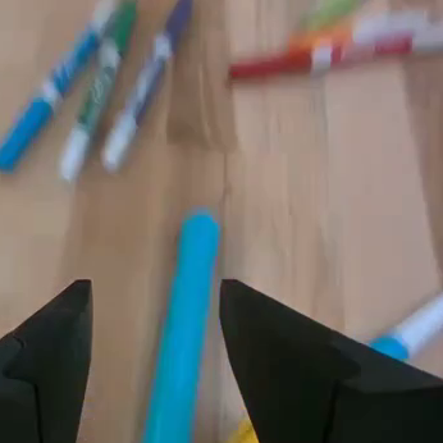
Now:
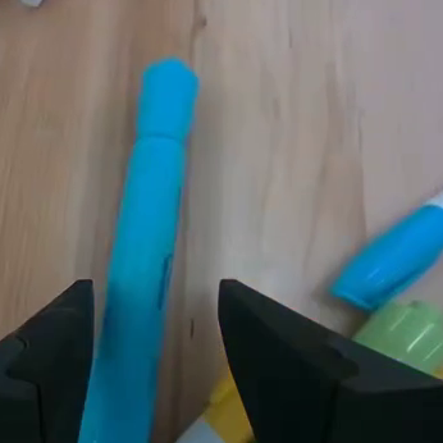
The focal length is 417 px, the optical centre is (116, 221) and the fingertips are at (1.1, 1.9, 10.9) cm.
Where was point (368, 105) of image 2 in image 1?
[349, 257]
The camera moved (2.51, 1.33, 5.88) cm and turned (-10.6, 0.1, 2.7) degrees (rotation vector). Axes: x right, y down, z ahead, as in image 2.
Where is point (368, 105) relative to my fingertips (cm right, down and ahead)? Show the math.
Same point in image 1: (349, 257)
Lens distortion: small
Without the rotation = (349, 257) rotated by (10.6, -0.1, -2.7) degrees = (349, 169)
Disparity in y = 169 − 105 = 64 px
Pixels from centre = 169 − 221 = -52 px
Depth = (focal length × move down − pixels from centre × move ahead) / disparity = (417 × 1.33 − (-52) × 5.88) / 64 = (554.61 − (-305.76)) / 64 = 860.37 / 64 = 13.4 cm
Right of the camera = (x − centre x) × depth / focal length = (368 − 116) × 13.4 / 417 = 8.1 cm
Down from the camera = (y − centre y) × depth / focal length = (105 − 221) × 13.4 / 417 = -3.7 cm
From the fingertips = (right, down, depth) − fingertips = (8.1, -3.7, 13.4) − (1.1, 1.9, 10.9) = (7.0, -5.6, 2.5) cm
If I closed now, would that point be between the fingertips? no
